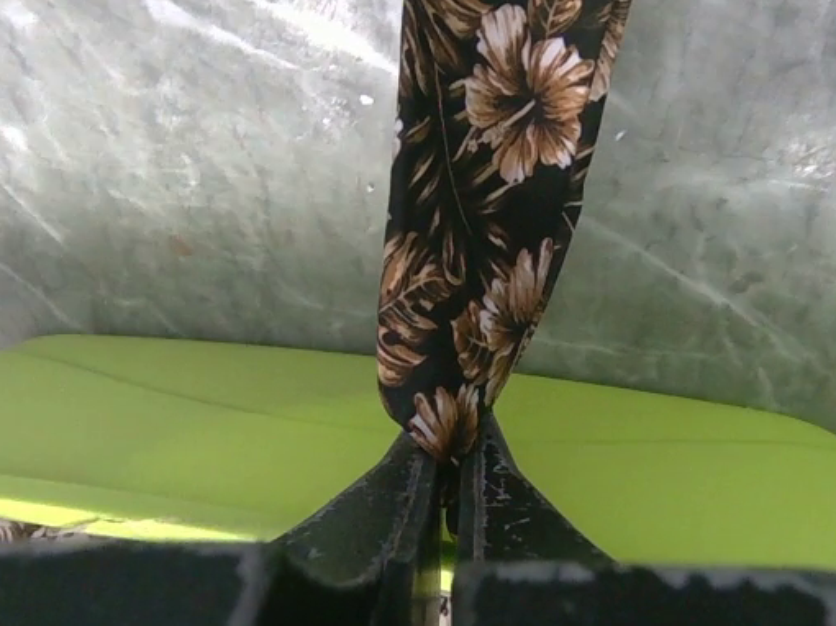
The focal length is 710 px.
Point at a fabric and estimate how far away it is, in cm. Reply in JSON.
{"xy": [515, 7], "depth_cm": 10.3}
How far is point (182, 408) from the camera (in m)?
0.19
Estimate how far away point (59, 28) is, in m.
0.16
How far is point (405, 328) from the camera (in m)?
0.12
